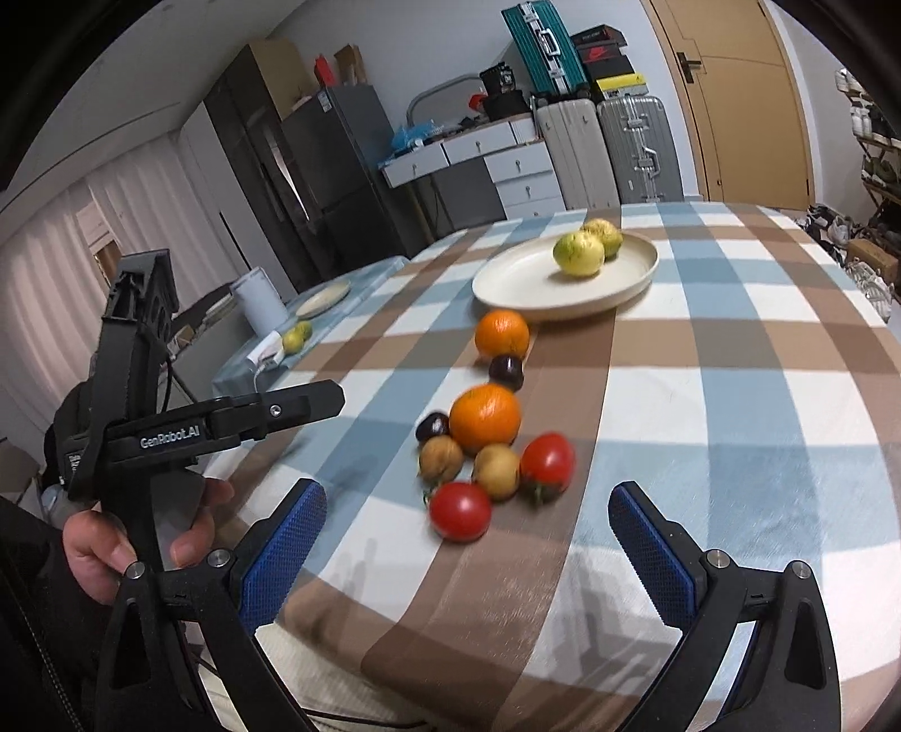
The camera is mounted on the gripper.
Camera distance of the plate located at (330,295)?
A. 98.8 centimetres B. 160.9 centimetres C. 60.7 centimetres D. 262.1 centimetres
A.
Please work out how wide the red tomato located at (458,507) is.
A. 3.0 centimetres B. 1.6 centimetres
A.
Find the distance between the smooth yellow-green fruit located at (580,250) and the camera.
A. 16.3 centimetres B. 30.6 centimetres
B.
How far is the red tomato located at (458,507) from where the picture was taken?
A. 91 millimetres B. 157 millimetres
B.
